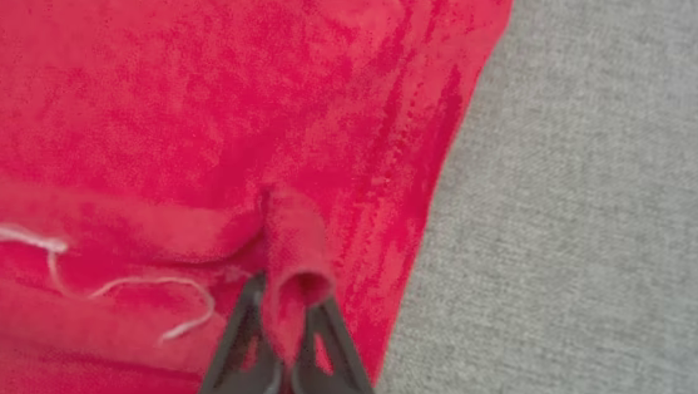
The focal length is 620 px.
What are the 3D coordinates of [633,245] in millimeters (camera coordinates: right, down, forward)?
(64, 11, 151)

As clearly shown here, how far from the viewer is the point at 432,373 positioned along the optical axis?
0.133m

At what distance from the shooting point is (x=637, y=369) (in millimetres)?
139

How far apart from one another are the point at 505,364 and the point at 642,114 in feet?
0.244

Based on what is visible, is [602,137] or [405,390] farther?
[602,137]

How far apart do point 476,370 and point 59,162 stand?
0.106 m

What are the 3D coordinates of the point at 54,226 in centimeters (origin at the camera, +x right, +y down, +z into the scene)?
(-6.6, 0.6, 13.1)

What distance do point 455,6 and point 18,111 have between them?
0.360 ft

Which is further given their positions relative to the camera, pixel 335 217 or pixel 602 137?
pixel 602 137

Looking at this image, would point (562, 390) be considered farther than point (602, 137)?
No

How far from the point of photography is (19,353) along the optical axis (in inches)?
4.83

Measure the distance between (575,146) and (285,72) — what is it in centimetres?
7.3

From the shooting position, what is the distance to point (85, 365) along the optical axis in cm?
12.3

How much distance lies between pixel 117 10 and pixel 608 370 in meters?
0.146

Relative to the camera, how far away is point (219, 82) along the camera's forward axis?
152mm

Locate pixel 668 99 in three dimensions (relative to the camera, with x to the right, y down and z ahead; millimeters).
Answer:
(79, -24, 168)

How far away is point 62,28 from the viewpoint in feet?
0.507

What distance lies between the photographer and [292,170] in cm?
13.9

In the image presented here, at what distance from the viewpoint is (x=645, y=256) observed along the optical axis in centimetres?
15.0

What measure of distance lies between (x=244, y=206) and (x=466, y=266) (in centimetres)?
5.2

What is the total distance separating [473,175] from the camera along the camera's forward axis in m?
0.153
